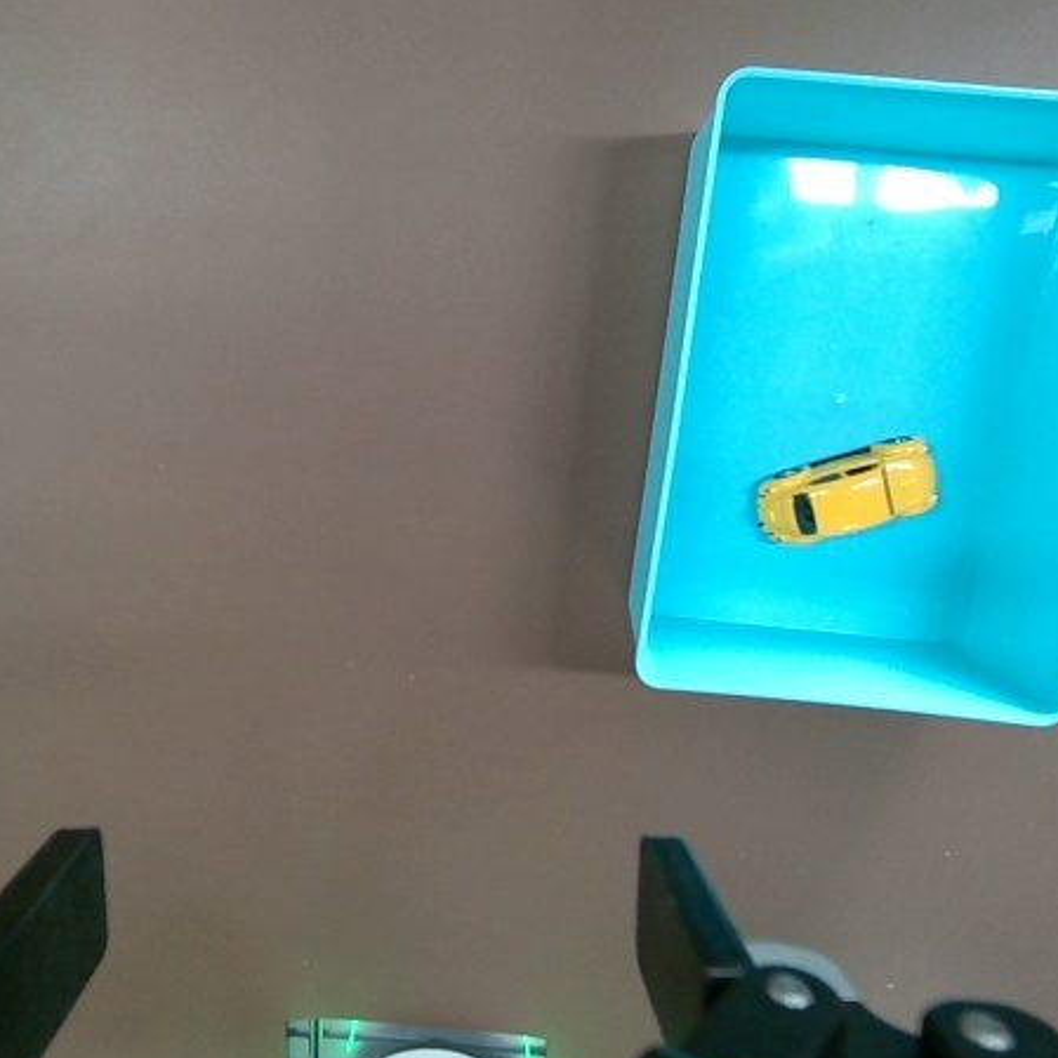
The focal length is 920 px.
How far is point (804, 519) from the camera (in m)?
0.554
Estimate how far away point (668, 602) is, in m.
0.599
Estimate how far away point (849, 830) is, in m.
0.628
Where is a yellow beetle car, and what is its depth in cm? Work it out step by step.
Pixel: (854, 491)
Endpoints: (760, 518), (934, 467)
Size in pixels = sqrt((934 - 760)**2 + (518 - 467)**2) = 181 px
Physical size ~ 10.6 cm
Distance = focal length * physical size / size in pixels = 920 * 10.6 / 181 = 53.9 cm
